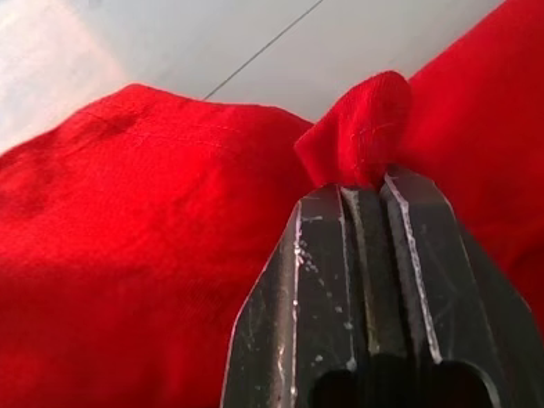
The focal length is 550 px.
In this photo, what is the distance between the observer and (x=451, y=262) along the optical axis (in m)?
0.06

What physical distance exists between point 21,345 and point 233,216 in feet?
0.14

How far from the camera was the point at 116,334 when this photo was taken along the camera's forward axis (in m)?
0.10

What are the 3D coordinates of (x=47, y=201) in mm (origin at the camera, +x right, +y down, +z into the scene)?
(-49, -1, 123)

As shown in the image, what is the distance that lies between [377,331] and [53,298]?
2.67 inches

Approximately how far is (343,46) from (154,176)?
8.3 centimetres

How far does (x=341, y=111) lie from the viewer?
0.10 m

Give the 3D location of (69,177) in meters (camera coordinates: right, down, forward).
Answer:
(-0.045, -0.006, 0.126)

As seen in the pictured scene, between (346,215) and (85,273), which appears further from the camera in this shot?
(85,273)

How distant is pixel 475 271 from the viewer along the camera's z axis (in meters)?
0.06

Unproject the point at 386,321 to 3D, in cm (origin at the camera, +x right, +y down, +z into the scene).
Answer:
(1.3, 1.3, 6.2)

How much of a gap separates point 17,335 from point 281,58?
11.1 centimetres

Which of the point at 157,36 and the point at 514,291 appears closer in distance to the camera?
the point at 514,291

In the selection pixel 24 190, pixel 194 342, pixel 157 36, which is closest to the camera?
pixel 194 342

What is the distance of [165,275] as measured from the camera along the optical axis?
0.10 meters

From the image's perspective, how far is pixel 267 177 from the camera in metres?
0.10

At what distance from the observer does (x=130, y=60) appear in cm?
18.6

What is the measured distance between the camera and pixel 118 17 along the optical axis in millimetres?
197

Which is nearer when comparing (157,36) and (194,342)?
(194,342)

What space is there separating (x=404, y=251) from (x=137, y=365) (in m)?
0.05

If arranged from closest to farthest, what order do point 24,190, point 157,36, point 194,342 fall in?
point 194,342, point 24,190, point 157,36

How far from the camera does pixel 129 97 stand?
14.9cm
